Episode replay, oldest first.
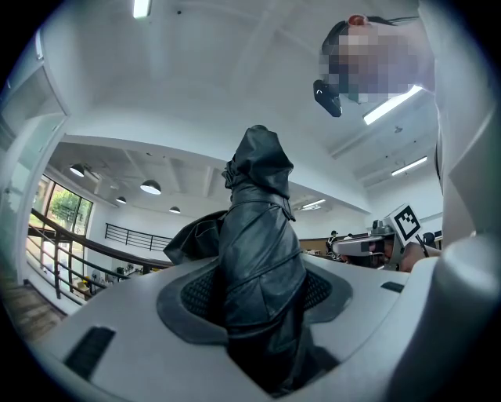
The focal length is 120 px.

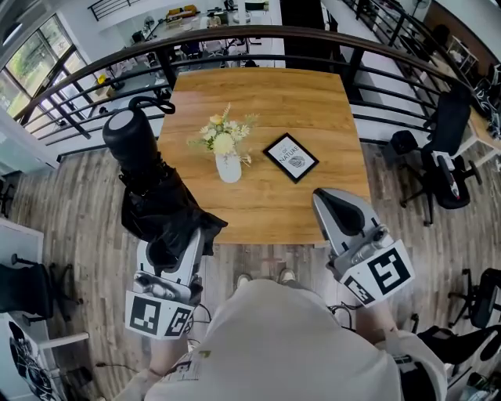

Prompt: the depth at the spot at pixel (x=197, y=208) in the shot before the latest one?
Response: Depth: 6.44 metres.

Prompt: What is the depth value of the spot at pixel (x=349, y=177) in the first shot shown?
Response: The depth is 3.09 metres.

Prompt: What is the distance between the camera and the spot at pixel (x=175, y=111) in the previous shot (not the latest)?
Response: Approximately 1.28 metres.

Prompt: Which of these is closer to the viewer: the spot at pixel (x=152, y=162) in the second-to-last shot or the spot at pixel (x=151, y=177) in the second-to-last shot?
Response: The spot at pixel (x=152, y=162) in the second-to-last shot is nearer the lens.

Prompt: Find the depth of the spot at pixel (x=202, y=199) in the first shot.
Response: I'd estimate 6.67 metres.

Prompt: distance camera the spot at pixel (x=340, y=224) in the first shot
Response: Close to 4.81 metres.

